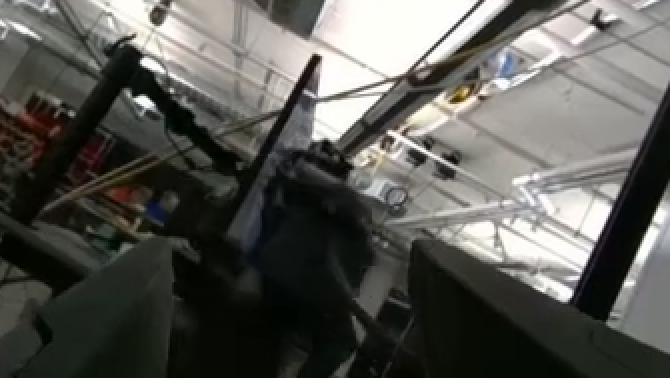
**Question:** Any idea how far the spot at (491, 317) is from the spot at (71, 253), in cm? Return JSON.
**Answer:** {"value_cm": 122.4}

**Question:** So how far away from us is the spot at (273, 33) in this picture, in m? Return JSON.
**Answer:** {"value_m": 5.018}

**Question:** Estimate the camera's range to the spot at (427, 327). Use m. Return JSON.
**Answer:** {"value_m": 0.101}

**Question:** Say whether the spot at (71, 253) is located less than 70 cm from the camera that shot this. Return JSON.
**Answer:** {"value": false}

